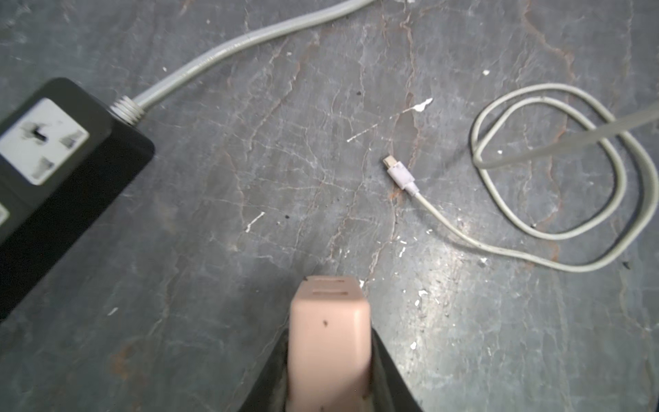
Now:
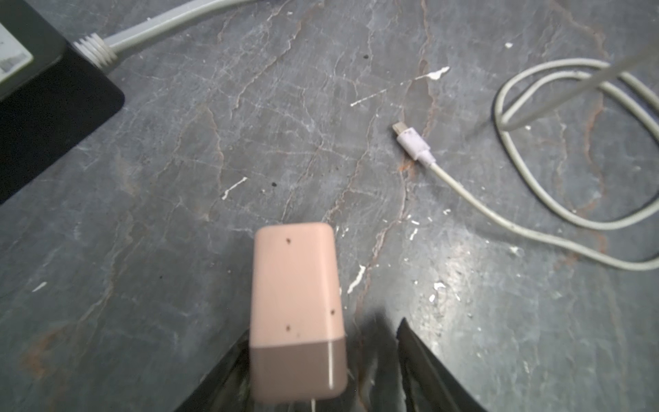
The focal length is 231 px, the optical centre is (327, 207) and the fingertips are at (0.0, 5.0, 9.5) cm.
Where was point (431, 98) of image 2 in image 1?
[416, 129]
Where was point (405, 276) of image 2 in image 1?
[396, 287]
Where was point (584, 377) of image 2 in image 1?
[533, 356]
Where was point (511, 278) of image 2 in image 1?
[480, 284]
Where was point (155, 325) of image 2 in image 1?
[205, 336]
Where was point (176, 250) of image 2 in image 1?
[214, 276]
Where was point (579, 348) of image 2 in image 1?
[531, 335]
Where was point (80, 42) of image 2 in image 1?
[115, 106]
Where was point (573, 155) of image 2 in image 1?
[537, 174]
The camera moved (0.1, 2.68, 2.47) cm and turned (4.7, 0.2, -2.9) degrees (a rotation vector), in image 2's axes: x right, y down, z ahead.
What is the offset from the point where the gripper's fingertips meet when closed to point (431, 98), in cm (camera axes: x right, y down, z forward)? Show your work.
Same point in image 1: (416, 129)
Lens distortion: small
With the camera's turn undone = (416, 129) rotated by (-4.7, -0.2, 2.9) degrees = (416, 154)
Disparity in y = 154 - 98 = 56 px
Pixels from centre = 154 - 207 = -53 px
Depth = (focal length * move down - pixels from centre * move ahead) / disparity = (231 * 2.68 - (-53) * 2.47) / 56 = (619.08 - (-130.91)) / 56 = 749.99 / 56 = 13.4 cm
Right of the camera ≈ 6.0 cm
Down from the camera ≈ -6.0 cm
From the fingertips = (right, down, depth) - fingertips = (6.0, -6.0, 13.4) - (0.0, 5.0, 9.5) = (6.0, -11.0, 3.9) cm
Would closing now pinch that exact spot? no
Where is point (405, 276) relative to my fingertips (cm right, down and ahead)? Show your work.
Same point in image 1: (396, 287)
Lens distortion: small
With the camera's turn undone = (396, 287) rotated by (-4.7, -0.2, 2.9) degrees = (393, 312)
Disparity in y = 312 - 276 = 36 px
Pixels from centre = 312 - 207 = 105 px
Depth = (focal length * move down - pixels from centre * move ahead) / disparity = (231 * 2.68 - 105 * 2.47) / 36 = (619.08 - 259.35) / 36 = 359.73 / 36 = 10.0 cm
Right of the camera ≈ 3.4 cm
Down from the camera ≈ 2.8 cm
From the fingertips = (right, down, depth) - fingertips = (3.4, 2.8, 10.0) - (0.0, 5.0, 9.5) = (3.4, -2.2, 0.5) cm
Would closing now pinch that exact spot? maybe
